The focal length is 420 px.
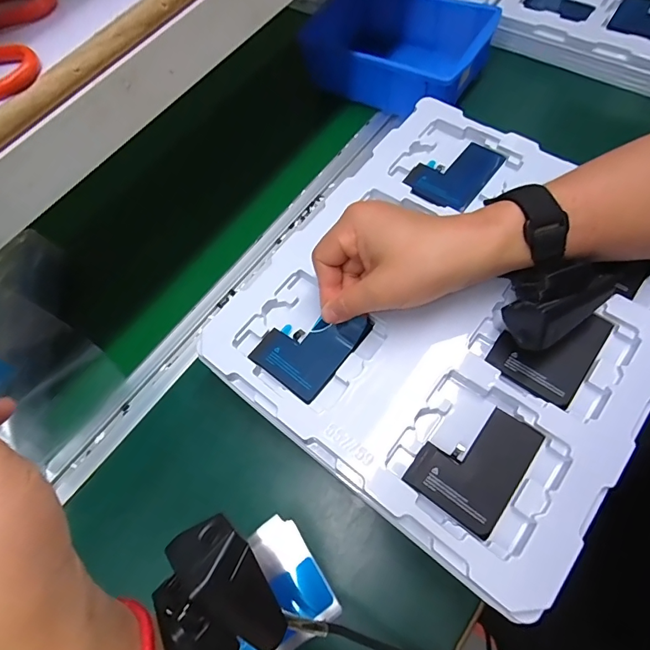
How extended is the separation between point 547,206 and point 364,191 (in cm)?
15.5

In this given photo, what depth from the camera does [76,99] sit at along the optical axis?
23.8 cm

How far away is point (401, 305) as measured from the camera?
273 mm

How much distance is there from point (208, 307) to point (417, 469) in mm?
256

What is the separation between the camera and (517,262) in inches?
10.40

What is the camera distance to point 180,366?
0.398 meters

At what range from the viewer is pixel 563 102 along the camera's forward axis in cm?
53.7

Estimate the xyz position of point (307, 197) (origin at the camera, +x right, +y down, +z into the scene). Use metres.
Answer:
(-0.020, -0.141, 0.467)

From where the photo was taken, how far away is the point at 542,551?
241 millimetres

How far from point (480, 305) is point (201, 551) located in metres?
0.238

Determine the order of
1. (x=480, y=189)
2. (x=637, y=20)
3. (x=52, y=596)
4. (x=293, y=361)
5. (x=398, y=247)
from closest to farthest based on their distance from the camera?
(x=52, y=596) → (x=398, y=247) → (x=293, y=361) → (x=480, y=189) → (x=637, y=20)

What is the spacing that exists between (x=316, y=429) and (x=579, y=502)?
164 mm

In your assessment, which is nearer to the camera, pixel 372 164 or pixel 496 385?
pixel 496 385

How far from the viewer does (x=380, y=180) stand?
0.367m

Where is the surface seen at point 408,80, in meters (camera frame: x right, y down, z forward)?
(0.088, -0.258, 0.444)

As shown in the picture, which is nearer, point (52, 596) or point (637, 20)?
point (52, 596)

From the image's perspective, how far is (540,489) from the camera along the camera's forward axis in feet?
0.862

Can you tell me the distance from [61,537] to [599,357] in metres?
0.319

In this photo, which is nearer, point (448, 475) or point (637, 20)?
point (448, 475)

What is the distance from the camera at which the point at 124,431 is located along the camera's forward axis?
0.377 metres

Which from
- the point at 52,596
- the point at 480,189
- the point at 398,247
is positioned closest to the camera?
the point at 52,596

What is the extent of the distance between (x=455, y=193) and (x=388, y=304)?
15.0cm

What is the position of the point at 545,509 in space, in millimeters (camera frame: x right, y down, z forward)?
(131, 110, 251)
